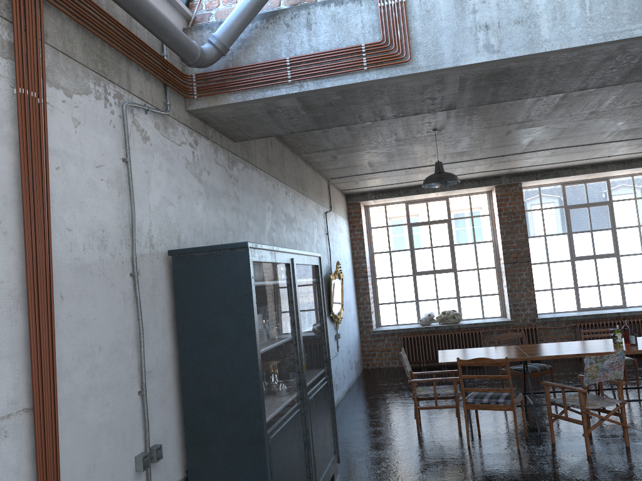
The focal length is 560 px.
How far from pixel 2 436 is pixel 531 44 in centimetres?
385

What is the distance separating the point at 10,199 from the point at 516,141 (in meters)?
7.78

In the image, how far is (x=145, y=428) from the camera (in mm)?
3265

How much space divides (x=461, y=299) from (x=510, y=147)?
4.60m

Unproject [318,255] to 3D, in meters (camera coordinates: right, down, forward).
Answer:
(-0.02, 0.16, 5.83)

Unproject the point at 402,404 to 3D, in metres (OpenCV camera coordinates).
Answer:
(1.26, 2.53, 8.58)

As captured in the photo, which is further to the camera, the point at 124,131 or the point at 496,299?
the point at 496,299

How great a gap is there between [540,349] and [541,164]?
16.9 ft

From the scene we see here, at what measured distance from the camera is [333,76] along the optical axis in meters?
4.13

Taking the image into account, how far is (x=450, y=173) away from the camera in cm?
731

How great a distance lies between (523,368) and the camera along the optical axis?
7.12 meters

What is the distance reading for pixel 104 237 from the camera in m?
3.10

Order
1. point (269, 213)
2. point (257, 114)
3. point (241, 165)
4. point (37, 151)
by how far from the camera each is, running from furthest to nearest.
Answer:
1. point (269, 213)
2. point (241, 165)
3. point (257, 114)
4. point (37, 151)

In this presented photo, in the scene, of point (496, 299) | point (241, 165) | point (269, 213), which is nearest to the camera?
point (241, 165)

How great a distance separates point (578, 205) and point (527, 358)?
698 cm

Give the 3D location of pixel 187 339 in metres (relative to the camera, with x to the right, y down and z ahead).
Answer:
(-0.89, 0.66, 3.69)

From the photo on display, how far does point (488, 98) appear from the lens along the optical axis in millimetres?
4772

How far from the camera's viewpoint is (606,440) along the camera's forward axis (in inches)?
236

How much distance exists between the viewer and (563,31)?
3828 millimetres

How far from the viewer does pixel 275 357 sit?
4081 mm

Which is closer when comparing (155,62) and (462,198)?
(155,62)

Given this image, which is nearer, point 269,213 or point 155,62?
point 155,62

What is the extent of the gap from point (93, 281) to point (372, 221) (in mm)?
10552
